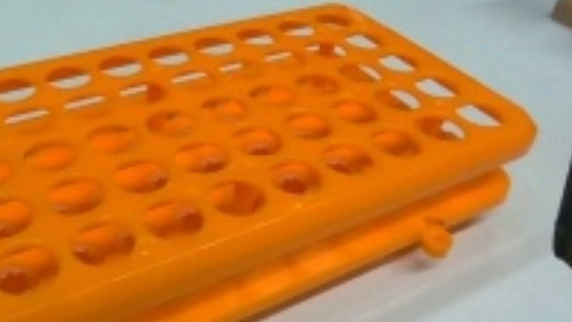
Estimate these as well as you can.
What is the depth value of pixel (66, 65), in centimeters? Just the number.
24.8
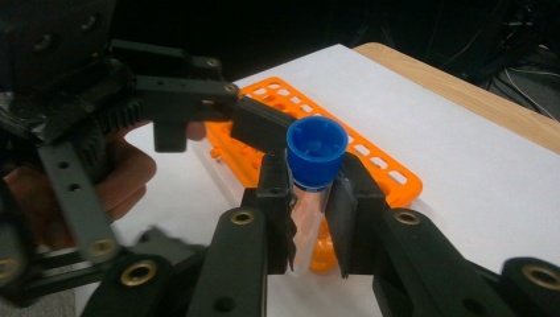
What is the depth value of pixel (317, 260), in centimeters? Just the number.
22.9
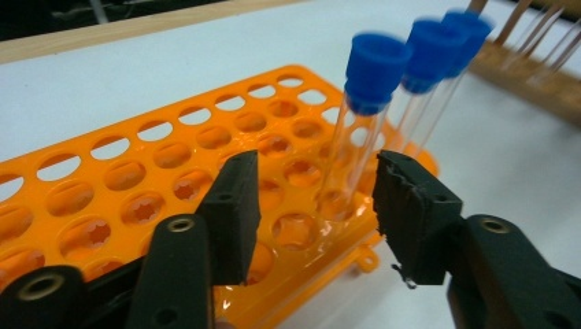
What is the depth value of pixel (546, 239), in centimeters? Just the number.
18.3
